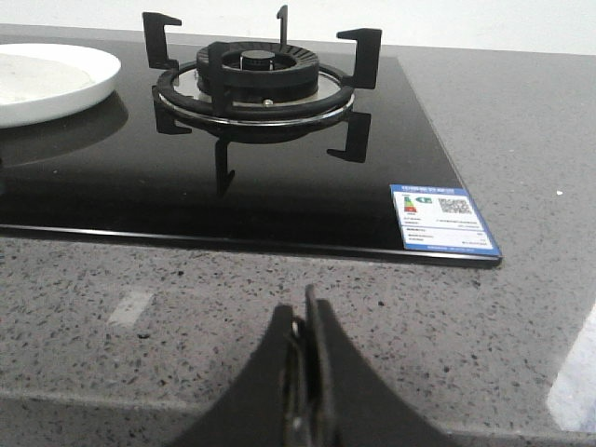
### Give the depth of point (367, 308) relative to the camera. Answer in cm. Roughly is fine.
20 cm

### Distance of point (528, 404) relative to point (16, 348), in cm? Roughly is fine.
19 cm

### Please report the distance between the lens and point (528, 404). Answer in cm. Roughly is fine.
16 cm

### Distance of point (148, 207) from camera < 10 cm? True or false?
False

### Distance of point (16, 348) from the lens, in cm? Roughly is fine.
17 cm

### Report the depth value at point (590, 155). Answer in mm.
355 mm

